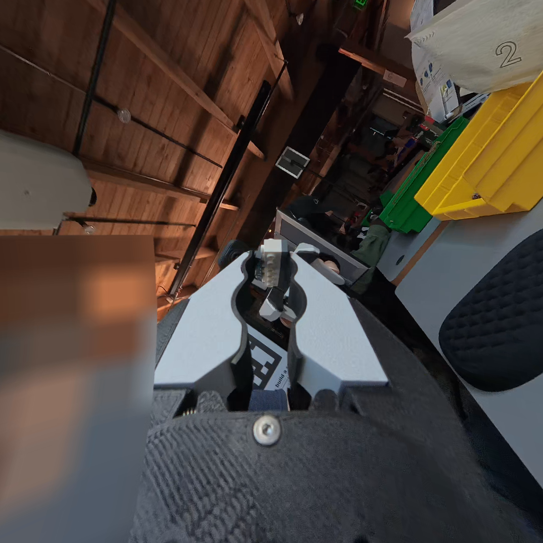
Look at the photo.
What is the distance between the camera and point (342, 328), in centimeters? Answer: Somewhere near 8.0 centimeters.
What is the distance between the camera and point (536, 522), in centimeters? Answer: Somewhere near 16.4 centimeters.
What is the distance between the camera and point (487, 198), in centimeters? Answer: Somewhere near 31.0 centimeters.
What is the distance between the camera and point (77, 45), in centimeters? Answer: Somewhere near 180.0 centimeters.
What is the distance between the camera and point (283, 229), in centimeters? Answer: Somewhere near 72.0 centimeters.
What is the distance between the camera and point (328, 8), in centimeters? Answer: Somewhere near 386.4 centimeters.
